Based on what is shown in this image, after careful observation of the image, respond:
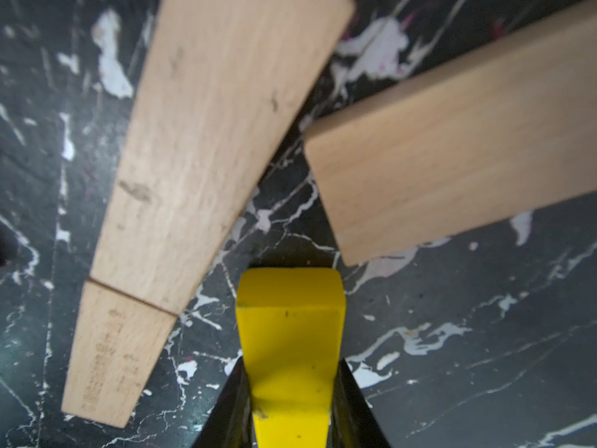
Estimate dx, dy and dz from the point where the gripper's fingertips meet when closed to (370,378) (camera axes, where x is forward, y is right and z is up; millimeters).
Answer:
(12, 31, -10)

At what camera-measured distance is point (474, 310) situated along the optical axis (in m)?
0.087

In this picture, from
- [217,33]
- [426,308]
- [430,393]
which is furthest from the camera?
[430,393]

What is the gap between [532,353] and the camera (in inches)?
3.83

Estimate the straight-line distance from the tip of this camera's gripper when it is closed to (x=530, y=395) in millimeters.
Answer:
106

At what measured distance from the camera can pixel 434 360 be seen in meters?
0.100

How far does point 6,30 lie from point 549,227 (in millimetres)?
136

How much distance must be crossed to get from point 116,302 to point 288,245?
49 mm

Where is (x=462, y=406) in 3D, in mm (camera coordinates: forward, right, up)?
(116, 76, -79)

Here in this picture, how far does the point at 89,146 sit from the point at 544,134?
0.098m

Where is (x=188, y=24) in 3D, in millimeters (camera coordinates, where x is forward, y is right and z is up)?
(39, -17, 29)

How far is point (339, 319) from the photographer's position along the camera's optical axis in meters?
0.069

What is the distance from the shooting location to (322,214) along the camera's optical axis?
0.069 metres

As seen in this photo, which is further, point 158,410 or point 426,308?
point 158,410

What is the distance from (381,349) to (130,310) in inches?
3.42

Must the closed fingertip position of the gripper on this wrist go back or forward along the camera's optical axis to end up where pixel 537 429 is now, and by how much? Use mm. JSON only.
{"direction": "forward", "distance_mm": 31}

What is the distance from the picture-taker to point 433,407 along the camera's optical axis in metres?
0.118

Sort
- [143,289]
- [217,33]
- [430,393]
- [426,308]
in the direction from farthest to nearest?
1. [430,393]
2. [426,308]
3. [143,289]
4. [217,33]

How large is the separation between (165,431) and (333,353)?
12.1 cm

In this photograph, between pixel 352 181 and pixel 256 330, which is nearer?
pixel 352 181

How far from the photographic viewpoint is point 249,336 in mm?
72

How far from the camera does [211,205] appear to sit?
0.176 ft

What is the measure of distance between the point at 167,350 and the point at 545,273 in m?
0.134

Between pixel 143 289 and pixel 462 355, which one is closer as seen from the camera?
pixel 143 289

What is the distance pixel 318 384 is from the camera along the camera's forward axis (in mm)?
81

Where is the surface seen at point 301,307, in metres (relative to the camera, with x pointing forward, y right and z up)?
(0.067, 0.001, -0.021)

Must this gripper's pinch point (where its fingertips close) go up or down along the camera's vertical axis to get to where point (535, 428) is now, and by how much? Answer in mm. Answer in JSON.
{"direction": "down", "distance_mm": 42}
